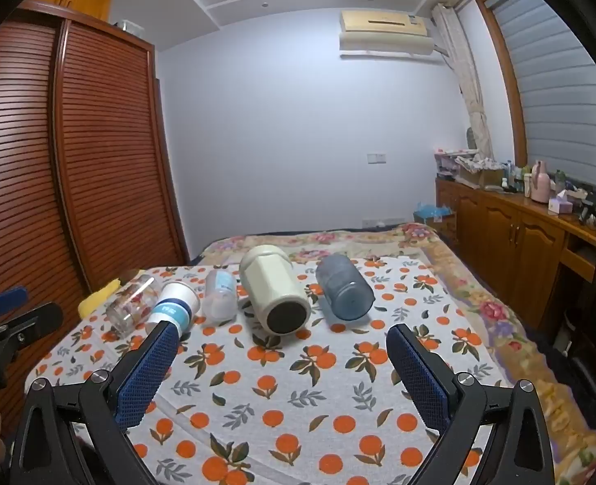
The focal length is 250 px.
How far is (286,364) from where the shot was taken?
27.3 centimetres

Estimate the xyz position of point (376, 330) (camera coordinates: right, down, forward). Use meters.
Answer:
(0.107, 0.117, 0.313)

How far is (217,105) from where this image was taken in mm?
2023

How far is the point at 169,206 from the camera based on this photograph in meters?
1.335

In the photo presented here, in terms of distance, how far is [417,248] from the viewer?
1178 mm

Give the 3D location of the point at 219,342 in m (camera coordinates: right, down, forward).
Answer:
(-0.108, 0.137, 0.316)

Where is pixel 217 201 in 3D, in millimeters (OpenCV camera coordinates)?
(-773, -399, 2336)

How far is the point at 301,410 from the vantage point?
20.8 centimetres

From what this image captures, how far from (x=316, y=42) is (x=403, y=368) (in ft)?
8.330

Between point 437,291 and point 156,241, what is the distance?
4.214ft

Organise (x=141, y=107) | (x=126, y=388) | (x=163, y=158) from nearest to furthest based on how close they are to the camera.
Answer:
(x=126, y=388) < (x=141, y=107) < (x=163, y=158)

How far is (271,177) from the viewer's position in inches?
88.03

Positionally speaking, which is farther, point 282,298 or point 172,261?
point 172,261

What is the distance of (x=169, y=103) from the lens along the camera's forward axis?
6.601 ft

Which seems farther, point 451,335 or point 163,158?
point 163,158

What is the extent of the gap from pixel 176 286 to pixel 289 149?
6.598 ft

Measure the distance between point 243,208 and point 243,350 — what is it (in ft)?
7.032

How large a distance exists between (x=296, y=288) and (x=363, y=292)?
9.1 centimetres

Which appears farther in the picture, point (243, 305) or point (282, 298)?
point (243, 305)

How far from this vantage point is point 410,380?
3.24 inches

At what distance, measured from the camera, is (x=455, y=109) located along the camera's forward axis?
1868 millimetres

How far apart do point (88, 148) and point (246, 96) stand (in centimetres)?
164.5

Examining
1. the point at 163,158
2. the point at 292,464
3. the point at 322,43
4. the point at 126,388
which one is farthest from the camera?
the point at 322,43
